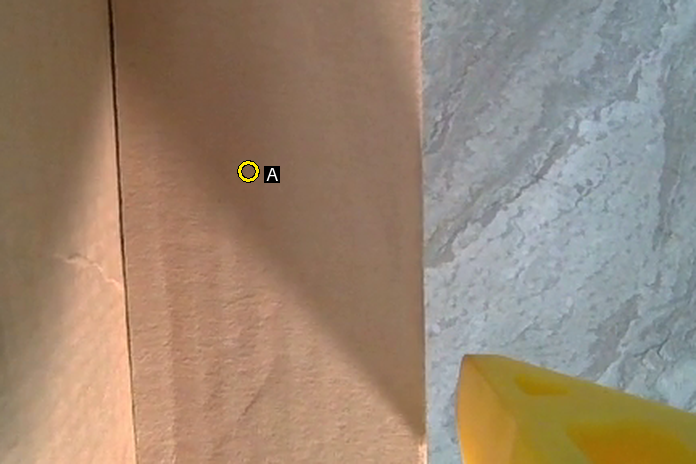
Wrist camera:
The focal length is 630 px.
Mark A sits 0.037 meters from the gripper's fingertips.
